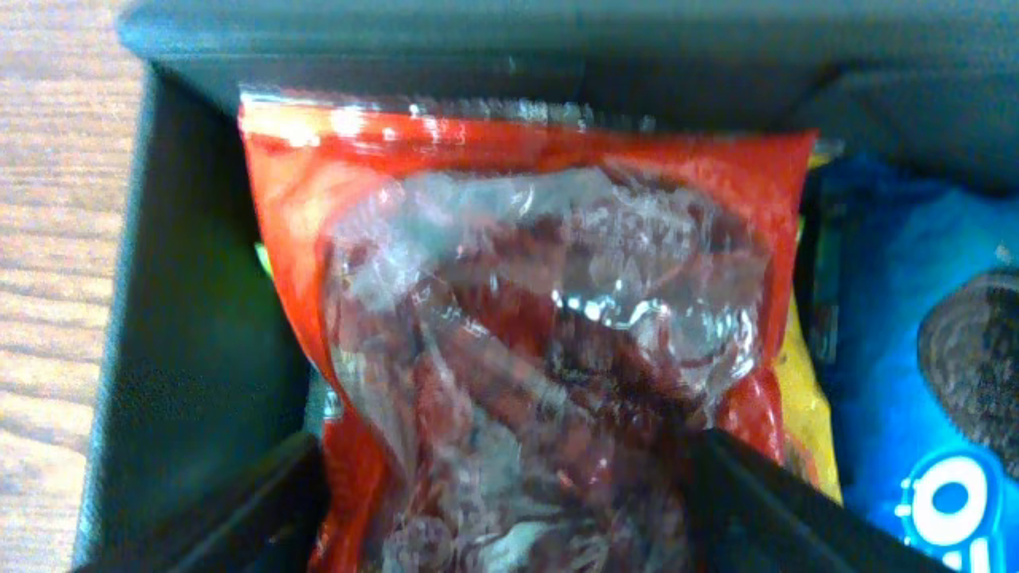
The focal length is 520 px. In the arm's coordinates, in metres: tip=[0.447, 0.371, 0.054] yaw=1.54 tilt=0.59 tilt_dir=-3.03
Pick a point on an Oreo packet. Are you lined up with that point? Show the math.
Oreo packet: pixel (914, 309)
Going straight down, the gripper lands at: (503, 473)
Error right in the picture ≈ 0.086 m
Error up in the picture ≈ 0.032 m
Picture right, in the arm's axes = (cos(yaw), sin(yaw)) = (cos(1.54), sin(1.54)) = (0.031, 1.000)
Picture up, in the arm's axes = (-sin(yaw), cos(yaw)) = (-1.000, 0.031)
Move = error right * picture right + error up * picture up = 0.086 * (0.031, 1.000) + 0.032 * (-1.000, 0.031) = (-0.029, 0.087) m
Goal = tip + move = (0.447, 0.371) + (-0.029, 0.087) = (0.418, 0.458) m
Length of the move = sqrt((-0.029)^2 + 0.087^2) = 0.092 m
Lined up (within 0.02 m)? 0.092 >= 0.02, so no
